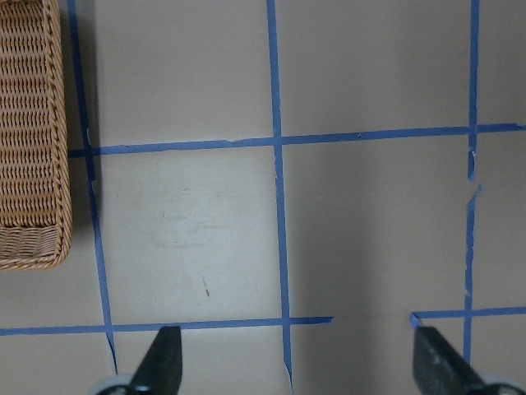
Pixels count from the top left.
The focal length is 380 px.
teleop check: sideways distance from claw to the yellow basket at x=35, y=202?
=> Left by 301 mm
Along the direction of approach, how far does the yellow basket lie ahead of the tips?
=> 321 mm
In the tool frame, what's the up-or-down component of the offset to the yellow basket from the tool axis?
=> Up by 20 mm
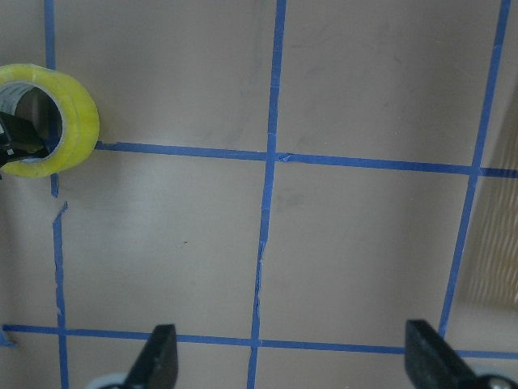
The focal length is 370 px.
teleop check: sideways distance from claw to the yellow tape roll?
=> Left by 246 mm
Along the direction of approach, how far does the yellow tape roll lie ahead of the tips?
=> 214 mm
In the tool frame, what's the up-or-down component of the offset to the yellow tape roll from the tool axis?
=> Up by 151 mm
